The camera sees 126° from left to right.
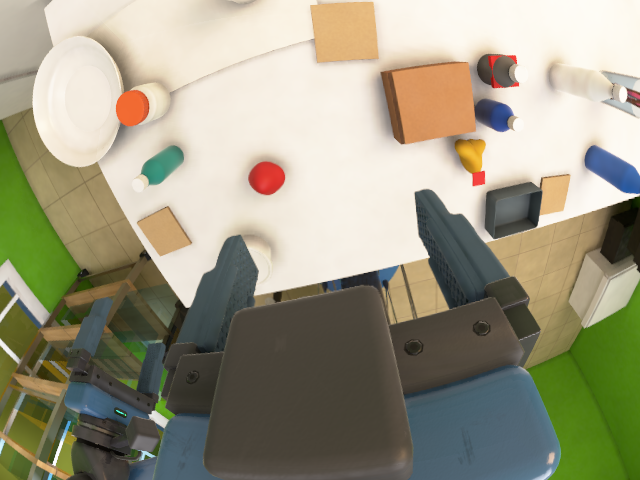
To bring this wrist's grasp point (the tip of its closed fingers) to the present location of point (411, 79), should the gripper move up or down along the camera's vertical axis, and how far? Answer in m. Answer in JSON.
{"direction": "up", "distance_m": 0.236}

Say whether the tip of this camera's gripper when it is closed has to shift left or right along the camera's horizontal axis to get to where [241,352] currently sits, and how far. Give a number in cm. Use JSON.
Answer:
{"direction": "left", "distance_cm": 2.0}

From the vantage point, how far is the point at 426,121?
41.2cm

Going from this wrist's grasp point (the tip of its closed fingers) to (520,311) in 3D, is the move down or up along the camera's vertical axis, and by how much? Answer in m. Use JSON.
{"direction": "down", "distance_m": 0.025}

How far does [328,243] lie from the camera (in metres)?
0.610

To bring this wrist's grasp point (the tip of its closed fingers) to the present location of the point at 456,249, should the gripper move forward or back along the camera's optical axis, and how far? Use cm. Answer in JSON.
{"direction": "back", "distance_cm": 5.7}

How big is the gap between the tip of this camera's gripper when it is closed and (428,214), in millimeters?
55

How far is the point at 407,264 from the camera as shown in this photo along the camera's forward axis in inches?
63.39

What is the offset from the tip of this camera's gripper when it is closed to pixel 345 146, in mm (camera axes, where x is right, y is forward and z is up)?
(39, 337, 161)

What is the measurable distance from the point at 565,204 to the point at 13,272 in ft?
8.197

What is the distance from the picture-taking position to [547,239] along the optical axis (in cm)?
153.4

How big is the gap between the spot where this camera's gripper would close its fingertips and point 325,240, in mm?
448

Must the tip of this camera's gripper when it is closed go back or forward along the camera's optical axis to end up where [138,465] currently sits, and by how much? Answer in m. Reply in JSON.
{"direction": "forward", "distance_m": 0.055}

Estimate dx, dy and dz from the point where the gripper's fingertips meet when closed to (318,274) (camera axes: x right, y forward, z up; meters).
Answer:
(-0.009, 0.499, -0.081)

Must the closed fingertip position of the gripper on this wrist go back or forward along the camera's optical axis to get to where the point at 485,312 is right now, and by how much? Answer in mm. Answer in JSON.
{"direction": "back", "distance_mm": 93}

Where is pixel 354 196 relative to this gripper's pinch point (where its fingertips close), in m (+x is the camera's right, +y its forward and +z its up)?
(0.060, 0.392, 0.080)

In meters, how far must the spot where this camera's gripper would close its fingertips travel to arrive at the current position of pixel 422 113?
0.349

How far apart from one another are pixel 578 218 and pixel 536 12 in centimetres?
178.3

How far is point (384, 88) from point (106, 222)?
1697mm

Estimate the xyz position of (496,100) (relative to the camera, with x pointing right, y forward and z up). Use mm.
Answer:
(332, 436, 262)
